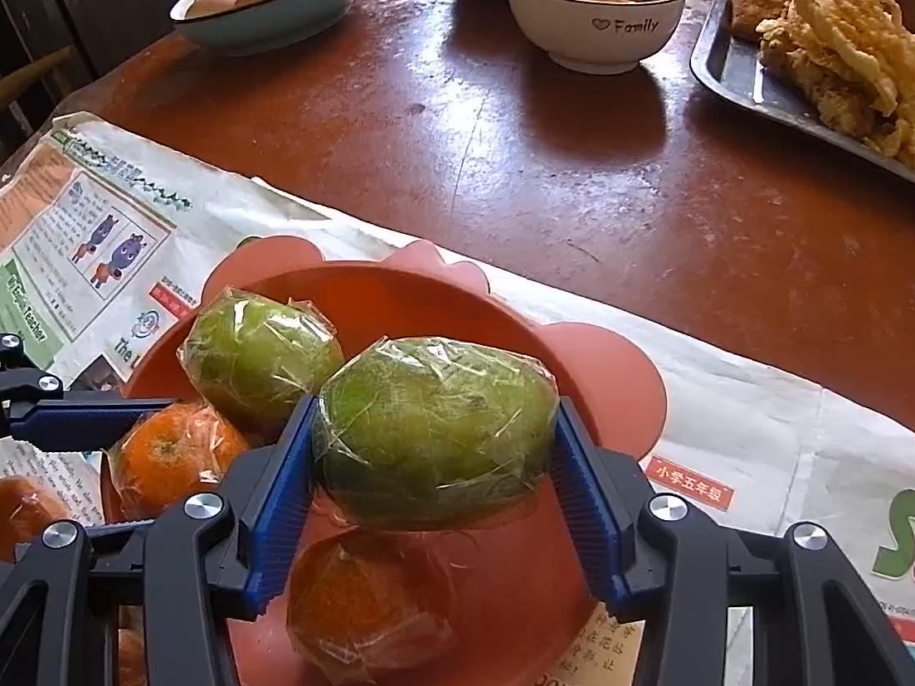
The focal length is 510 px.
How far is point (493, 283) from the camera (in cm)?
19.3
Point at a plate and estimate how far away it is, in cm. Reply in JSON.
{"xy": [723, 62], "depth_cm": 28.3}
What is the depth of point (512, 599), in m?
0.11
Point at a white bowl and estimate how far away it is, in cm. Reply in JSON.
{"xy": [586, 36], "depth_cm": 24.8}
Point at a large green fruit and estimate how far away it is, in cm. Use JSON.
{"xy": [433, 433], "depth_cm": 9.3}
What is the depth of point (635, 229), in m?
0.20
